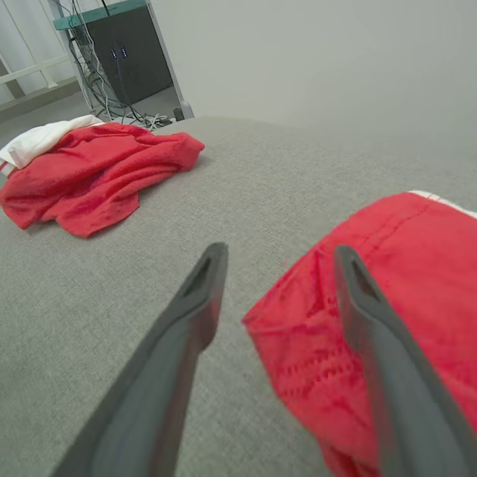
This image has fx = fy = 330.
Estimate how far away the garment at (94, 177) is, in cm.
34.0
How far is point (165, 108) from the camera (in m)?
1.96
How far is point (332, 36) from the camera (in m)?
0.61
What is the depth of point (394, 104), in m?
0.61
